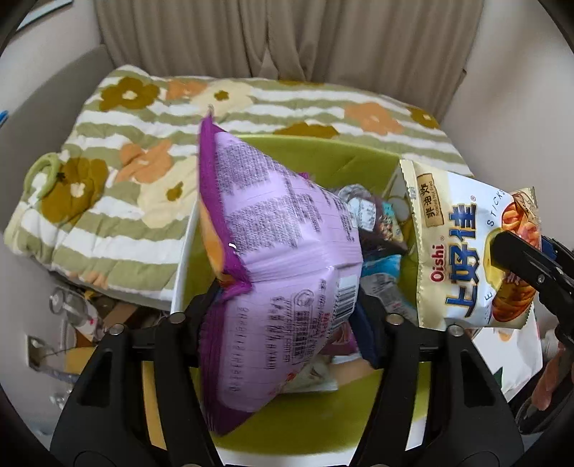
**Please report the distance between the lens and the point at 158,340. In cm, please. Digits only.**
6.1

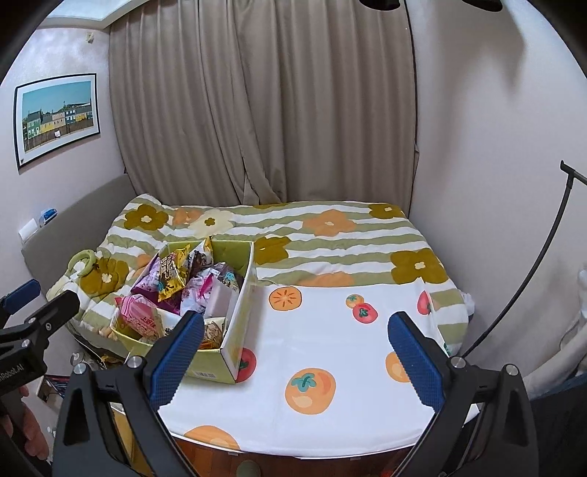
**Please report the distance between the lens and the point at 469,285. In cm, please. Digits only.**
81.0

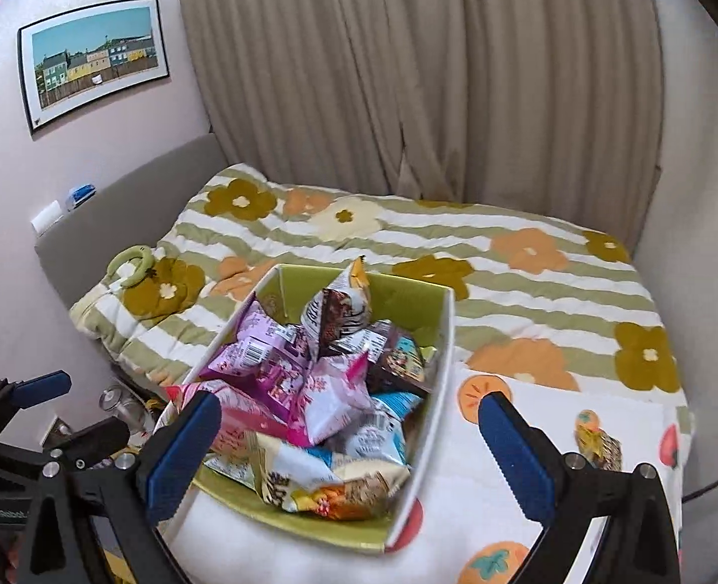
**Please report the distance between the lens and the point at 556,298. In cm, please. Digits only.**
77.0

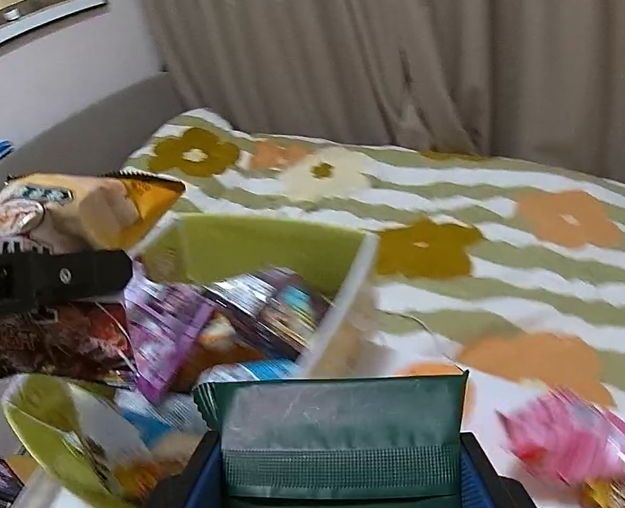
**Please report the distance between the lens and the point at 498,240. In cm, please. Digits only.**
82.6

